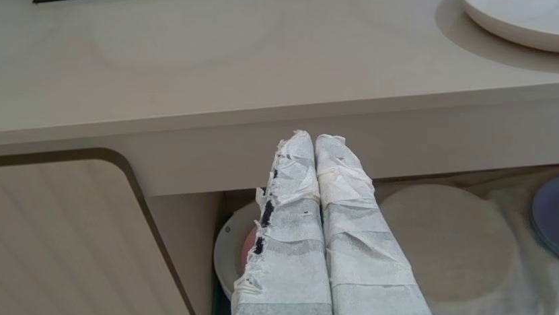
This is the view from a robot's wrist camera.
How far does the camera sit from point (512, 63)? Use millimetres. 376 millimetres.
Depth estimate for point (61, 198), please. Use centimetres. 41.7 centimetres.
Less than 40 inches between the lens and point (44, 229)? Yes.
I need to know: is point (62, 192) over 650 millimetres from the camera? No.
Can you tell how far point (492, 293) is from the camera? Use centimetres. 67.8 centimetres.
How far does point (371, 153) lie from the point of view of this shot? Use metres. 0.408 metres.
